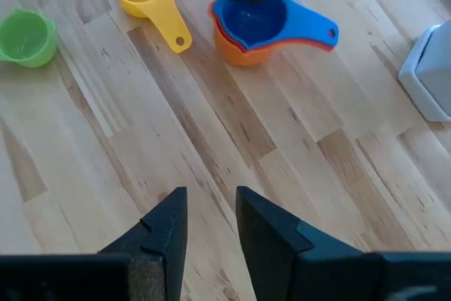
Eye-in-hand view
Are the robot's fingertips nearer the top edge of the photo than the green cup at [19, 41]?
No.

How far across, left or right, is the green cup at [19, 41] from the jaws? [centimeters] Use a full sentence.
The arm's lateral step to align the jaws with the green cup at [19, 41] is 22.7 centimeters to the left.

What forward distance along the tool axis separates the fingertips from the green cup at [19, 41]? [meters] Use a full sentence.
The forward distance from the fingertips along the approach axis to the green cup at [19, 41] is 0.273 meters.

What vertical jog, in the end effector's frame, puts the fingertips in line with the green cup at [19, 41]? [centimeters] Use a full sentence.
In the gripper's own frame, the vertical correction needed to align with the green cup at [19, 41] is 6.7 centimeters up.

